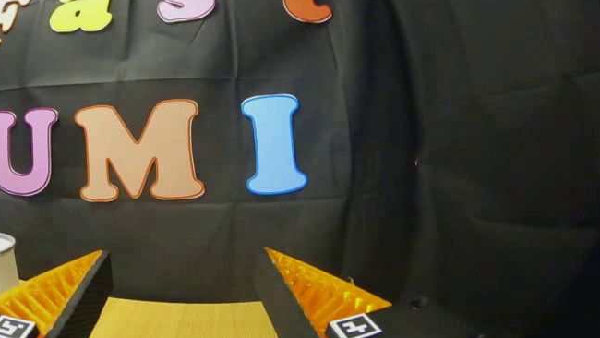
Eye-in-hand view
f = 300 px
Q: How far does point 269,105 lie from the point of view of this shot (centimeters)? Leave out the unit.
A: 74.6
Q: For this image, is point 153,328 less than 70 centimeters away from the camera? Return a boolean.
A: true
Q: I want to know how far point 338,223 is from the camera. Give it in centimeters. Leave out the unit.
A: 79.6
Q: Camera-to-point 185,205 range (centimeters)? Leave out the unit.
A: 67.8
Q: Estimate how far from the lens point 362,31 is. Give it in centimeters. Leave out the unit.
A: 84.6
